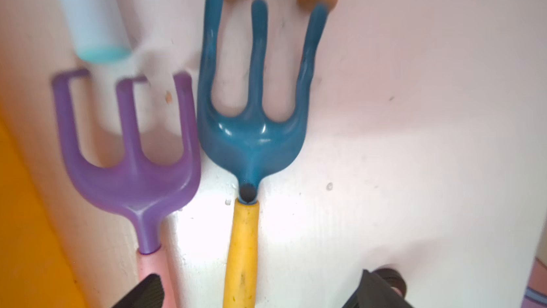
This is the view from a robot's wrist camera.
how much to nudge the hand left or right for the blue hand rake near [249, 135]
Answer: From here, 1.1 cm left.
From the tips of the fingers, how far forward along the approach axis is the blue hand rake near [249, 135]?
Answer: 5.9 cm forward.
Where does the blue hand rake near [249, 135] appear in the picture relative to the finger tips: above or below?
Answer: The blue hand rake near [249, 135] appears above the finger tips in the picture.
